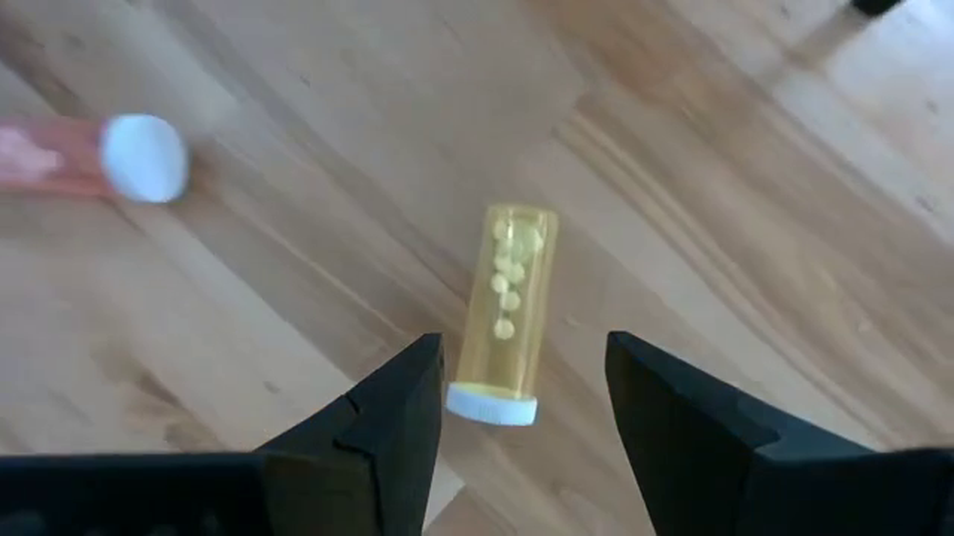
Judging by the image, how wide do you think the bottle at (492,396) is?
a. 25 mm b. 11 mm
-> a
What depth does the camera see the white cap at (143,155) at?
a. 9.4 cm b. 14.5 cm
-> b
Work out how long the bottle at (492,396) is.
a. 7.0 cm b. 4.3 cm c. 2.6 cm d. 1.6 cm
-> a
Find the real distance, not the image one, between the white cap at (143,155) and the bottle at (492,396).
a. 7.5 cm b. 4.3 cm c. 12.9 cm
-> c
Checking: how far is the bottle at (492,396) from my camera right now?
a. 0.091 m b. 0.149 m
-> b
